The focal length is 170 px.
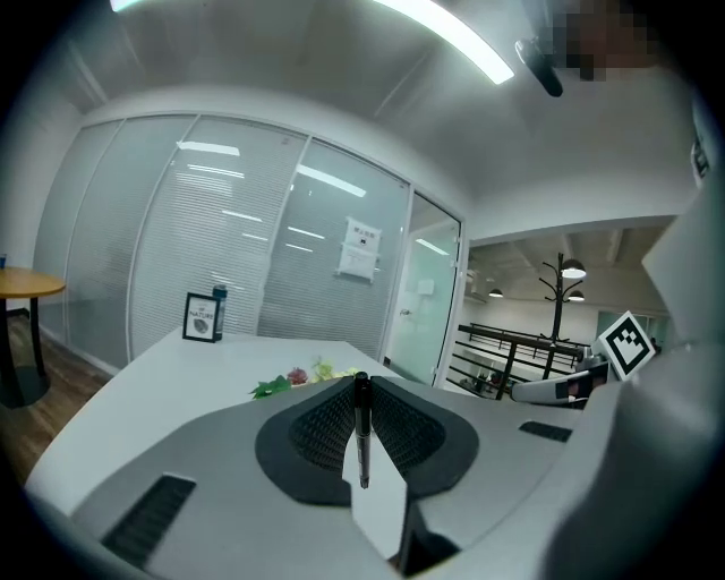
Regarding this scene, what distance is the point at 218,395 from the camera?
12.58 inches

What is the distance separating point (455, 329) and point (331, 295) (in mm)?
1548

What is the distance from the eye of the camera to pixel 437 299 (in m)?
2.073

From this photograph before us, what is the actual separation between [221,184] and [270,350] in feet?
4.154

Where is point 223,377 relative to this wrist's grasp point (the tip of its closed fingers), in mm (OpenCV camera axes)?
(-431, 210, 293)

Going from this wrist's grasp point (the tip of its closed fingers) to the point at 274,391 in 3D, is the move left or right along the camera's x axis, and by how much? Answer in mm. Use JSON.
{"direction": "left", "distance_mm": 214}

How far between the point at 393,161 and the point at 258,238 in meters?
1.555

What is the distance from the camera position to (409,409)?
6.9 cm

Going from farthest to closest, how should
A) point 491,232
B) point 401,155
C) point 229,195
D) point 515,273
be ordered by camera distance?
point 515,273 > point 491,232 > point 401,155 > point 229,195

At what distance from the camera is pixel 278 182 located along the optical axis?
111.5cm

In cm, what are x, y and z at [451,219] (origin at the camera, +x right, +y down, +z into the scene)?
(116.2, -95.3, 200.2)

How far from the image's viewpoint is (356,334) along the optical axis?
143.8 centimetres

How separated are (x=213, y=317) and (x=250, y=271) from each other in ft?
1.783

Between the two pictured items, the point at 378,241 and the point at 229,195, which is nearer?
the point at 229,195

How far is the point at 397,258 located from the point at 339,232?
59.4 cm

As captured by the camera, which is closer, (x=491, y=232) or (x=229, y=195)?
(x=229, y=195)

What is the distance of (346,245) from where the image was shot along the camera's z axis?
1.372m

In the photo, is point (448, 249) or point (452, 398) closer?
point (452, 398)

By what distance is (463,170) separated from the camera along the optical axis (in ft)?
6.780

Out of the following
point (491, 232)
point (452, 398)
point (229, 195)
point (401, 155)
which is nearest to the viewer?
point (452, 398)

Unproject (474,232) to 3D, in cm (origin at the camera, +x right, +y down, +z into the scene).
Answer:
(151.4, -80.3, 202.4)

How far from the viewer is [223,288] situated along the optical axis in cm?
66.1

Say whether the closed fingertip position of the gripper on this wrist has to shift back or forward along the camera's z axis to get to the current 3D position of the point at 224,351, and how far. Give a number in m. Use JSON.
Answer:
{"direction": "forward", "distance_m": 0.451}

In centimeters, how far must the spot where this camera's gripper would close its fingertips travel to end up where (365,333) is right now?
140.2

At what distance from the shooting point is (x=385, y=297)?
1548 mm

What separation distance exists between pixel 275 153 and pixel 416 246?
193.7 cm

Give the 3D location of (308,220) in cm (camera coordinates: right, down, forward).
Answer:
(-42.1, -55.6, 124.0)
